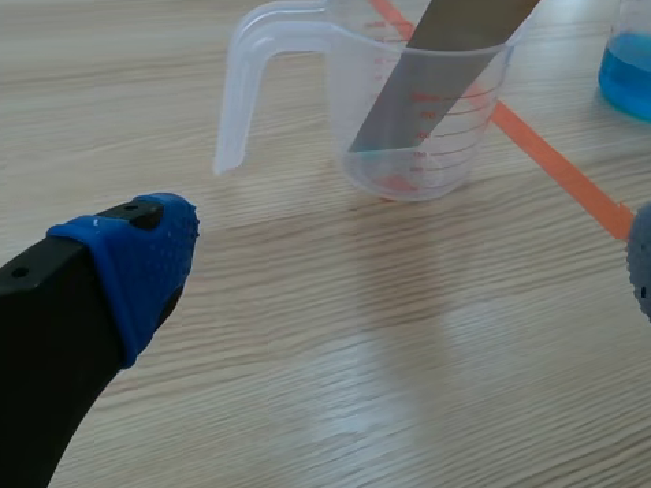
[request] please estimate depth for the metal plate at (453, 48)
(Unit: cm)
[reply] 20.4 centimeters
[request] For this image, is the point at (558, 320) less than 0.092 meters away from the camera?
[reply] no
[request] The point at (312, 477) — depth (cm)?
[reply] 17.3 centimeters
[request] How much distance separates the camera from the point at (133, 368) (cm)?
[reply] 20.1 centimeters
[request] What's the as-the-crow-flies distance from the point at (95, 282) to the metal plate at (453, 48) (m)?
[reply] 0.166 meters
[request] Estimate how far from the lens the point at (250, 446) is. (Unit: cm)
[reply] 18.0 centimeters
